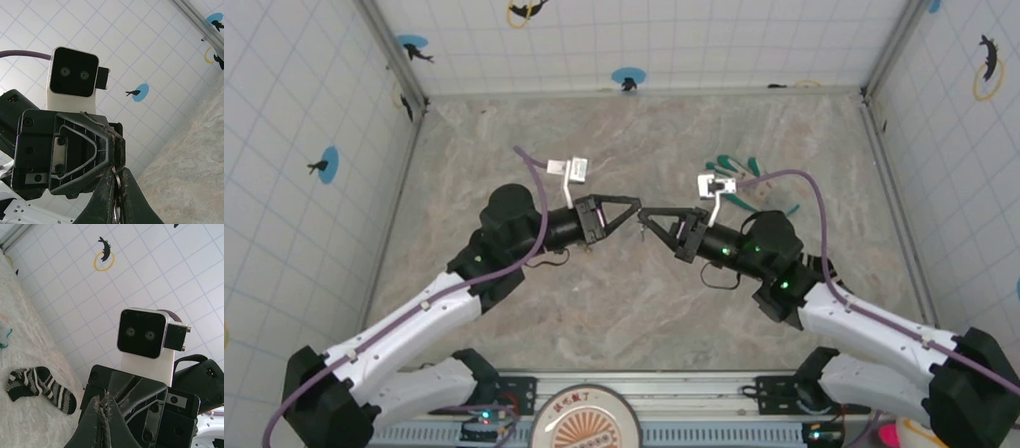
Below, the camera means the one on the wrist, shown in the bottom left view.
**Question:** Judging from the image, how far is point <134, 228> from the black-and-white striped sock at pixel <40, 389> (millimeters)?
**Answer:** 598

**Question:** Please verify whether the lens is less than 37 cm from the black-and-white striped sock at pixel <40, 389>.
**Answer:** no

